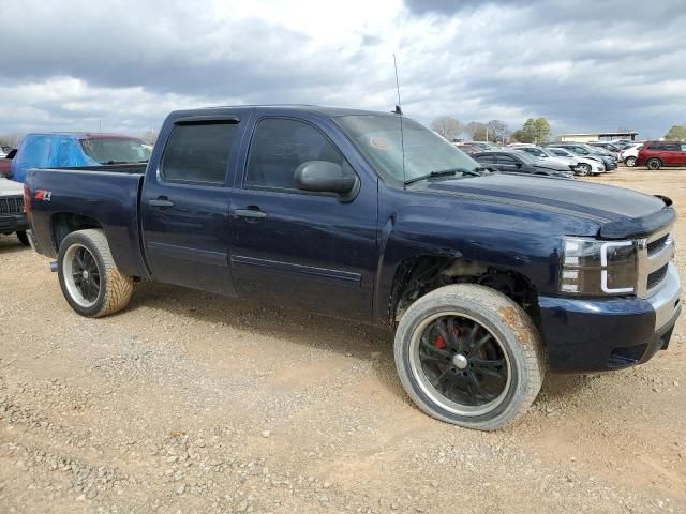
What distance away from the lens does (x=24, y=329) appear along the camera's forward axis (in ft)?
16.9

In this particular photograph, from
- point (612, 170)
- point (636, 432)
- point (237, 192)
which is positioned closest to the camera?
point (636, 432)

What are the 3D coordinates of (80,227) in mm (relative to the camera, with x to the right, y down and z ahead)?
(-2528, -284, 5621)

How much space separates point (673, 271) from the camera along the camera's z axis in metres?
3.70

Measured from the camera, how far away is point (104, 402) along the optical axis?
3729mm

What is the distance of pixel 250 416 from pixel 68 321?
8.72 feet

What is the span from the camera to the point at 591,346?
3.04 m

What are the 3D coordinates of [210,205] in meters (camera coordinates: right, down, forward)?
(-0.96, -0.38, 4.23)

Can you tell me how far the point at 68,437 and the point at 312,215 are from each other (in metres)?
1.92

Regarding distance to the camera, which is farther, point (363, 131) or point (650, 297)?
point (363, 131)

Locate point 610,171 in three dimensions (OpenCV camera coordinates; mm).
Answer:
(14120, -4499, 30766)

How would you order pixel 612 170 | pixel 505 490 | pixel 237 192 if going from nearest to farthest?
pixel 505 490, pixel 237 192, pixel 612 170

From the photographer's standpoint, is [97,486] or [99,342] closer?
[97,486]

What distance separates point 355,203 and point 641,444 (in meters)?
2.11

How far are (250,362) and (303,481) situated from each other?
1592 millimetres

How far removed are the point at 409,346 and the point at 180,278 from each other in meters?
2.04

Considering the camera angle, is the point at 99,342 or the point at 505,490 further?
the point at 99,342

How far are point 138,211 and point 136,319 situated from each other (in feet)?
3.90

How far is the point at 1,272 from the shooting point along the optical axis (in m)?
7.45

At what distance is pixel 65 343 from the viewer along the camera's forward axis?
15.7 feet

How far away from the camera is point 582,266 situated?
295cm

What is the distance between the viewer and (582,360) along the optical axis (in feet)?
10.1

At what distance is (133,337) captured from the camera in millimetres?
4898
